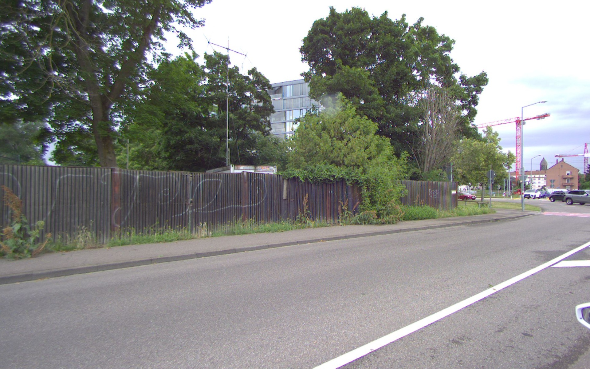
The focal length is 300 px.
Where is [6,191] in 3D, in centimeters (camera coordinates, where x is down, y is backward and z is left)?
(9, -677, 650)

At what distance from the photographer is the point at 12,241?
668 centimetres

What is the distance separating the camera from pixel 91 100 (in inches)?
600

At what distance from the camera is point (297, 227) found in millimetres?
11433

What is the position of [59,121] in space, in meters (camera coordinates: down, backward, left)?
(-3.26, -15.84, 12.47)

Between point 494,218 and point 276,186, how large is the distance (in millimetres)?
13126

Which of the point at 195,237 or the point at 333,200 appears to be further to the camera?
the point at 333,200

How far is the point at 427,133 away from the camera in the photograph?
1951cm

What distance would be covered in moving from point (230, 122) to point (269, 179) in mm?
19500

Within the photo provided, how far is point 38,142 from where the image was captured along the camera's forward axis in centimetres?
1593

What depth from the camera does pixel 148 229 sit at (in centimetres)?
887

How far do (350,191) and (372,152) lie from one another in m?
4.48

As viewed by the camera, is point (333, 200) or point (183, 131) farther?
point (183, 131)

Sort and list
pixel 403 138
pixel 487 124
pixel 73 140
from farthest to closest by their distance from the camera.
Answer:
pixel 487 124
pixel 403 138
pixel 73 140

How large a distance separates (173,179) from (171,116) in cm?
2067

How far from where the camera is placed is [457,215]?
17027 millimetres

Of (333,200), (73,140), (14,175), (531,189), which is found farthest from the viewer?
(531,189)

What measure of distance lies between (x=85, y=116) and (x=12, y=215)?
36.3 ft

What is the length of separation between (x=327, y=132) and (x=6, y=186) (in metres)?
12.5

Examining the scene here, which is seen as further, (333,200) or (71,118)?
(71,118)

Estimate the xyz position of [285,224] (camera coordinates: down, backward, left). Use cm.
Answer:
(134, -1135, 47)

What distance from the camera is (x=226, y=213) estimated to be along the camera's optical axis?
10.4 m

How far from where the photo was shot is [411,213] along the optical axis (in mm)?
15539
